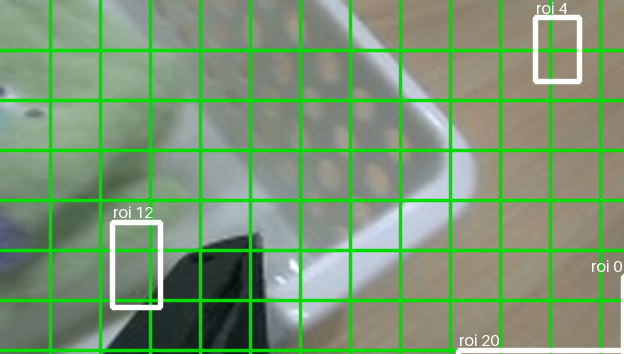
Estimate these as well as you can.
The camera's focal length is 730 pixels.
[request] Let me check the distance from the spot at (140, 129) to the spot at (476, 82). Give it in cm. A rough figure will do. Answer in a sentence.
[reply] The 3D distance between the spot at (140, 129) and the spot at (476, 82) comes to 16 cm.
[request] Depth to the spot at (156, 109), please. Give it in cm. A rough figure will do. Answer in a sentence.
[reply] Looking through the camera, the spot at (156, 109) is about 21 cm away.
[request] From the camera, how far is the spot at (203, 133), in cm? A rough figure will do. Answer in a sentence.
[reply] From the viewpoint of this photo, the spot at (203, 133) is 27 cm away.
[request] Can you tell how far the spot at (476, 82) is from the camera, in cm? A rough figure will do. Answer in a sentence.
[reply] From the viewpoint of this photo, the spot at (476, 82) is 32 cm away.
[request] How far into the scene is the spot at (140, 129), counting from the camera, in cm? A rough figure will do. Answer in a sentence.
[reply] From the viewpoint of this photo, the spot at (140, 129) is 21 cm away.
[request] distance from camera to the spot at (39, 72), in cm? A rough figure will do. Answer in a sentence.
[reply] In camera coordinates, the spot at (39, 72) has a depth of 21 cm.
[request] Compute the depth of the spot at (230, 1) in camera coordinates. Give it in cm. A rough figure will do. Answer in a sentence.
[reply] The scene depth at the spot at (230, 1) is 23 cm.
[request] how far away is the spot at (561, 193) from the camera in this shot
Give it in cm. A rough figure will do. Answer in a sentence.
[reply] The spot at (561, 193) lies at roughly 29 cm from the camera.
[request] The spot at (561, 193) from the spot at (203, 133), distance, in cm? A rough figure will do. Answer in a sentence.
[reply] The spot at (561, 193) and the spot at (203, 133) sit about 14 cm from each other.
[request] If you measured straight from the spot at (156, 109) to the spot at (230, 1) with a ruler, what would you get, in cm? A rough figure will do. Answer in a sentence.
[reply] Going straight from the spot at (156, 109) to the spot at (230, 1) covers 4 cm.
